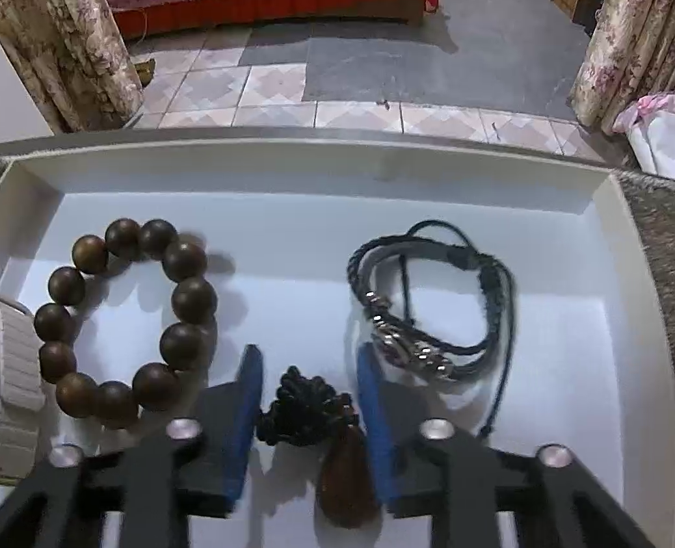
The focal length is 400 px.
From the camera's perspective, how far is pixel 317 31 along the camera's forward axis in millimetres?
1669

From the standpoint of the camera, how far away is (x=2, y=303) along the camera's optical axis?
12.8cm

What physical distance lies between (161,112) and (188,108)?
0.391 ft

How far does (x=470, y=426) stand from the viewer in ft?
0.460

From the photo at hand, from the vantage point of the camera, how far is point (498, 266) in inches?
6.46

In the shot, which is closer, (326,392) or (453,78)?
(326,392)

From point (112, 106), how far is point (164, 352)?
1526 millimetres

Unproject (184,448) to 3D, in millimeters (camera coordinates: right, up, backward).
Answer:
(-29, -35, -69)

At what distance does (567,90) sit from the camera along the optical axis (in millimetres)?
1469

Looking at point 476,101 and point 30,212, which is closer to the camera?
point 30,212

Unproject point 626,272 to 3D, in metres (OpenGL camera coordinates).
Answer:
(0.131, -0.002, -0.147)

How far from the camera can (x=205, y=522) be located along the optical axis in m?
0.123

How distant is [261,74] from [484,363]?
164.5 cm

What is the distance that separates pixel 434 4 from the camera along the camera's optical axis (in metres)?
1.543

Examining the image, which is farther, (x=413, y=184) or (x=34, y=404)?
(x=413, y=184)

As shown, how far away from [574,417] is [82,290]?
0.224 meters

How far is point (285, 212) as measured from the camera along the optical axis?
18.7 centimetres

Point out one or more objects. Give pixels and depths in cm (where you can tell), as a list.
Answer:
- white strap [11, 394]: 10.7 cm
- brown wooden bead bracelet [129, 323]
- black braided cord bracelet [435, 303]
- brown pendant [348, 482]: 12.3 cm
- white tray [638, 279]: 13.7 cm
